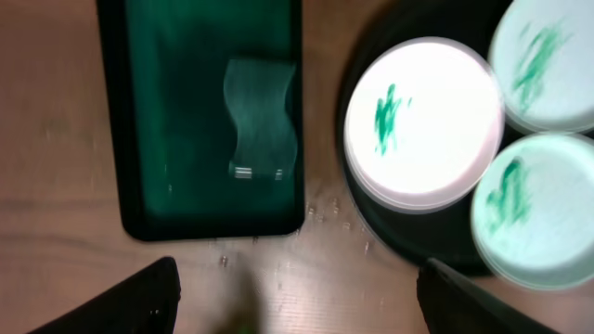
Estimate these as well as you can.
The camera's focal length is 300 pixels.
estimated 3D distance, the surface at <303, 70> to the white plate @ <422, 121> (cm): 15.1
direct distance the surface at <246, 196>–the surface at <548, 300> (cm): 44.9
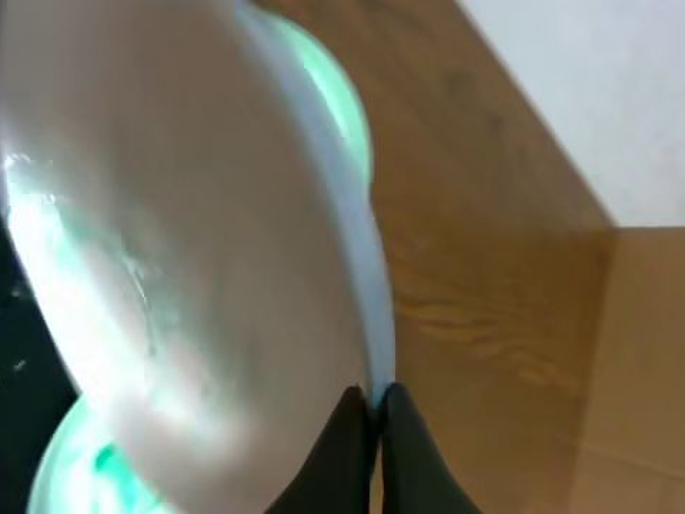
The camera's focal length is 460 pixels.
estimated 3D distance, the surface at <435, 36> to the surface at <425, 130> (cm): 10.8
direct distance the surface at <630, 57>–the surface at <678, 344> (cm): 44.6
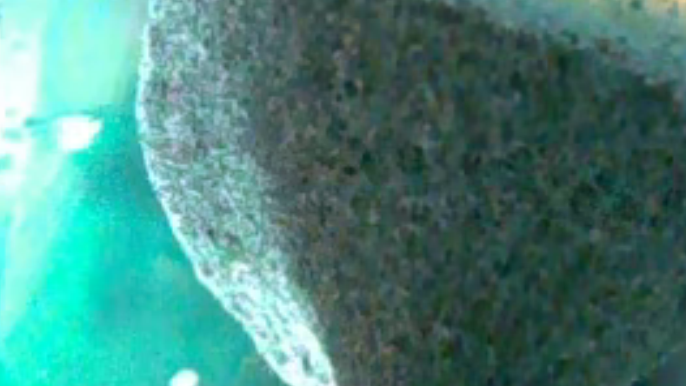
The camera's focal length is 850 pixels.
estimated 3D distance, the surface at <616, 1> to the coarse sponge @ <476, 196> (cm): 1.8
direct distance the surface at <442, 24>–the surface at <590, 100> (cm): 1.2
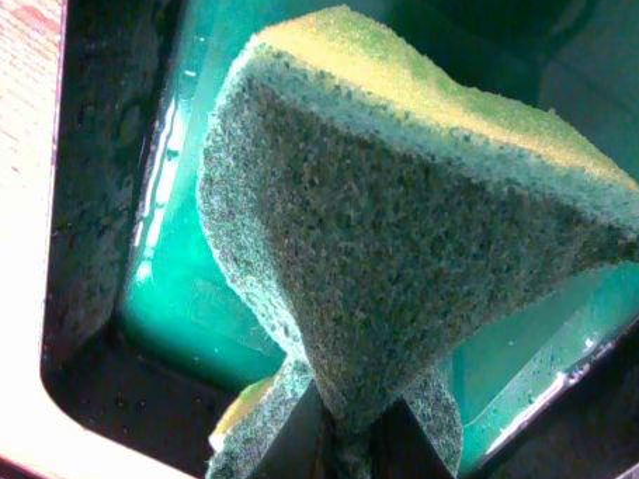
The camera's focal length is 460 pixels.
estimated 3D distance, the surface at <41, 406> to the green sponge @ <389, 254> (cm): 27.4
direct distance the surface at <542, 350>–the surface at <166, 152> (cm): 14.6
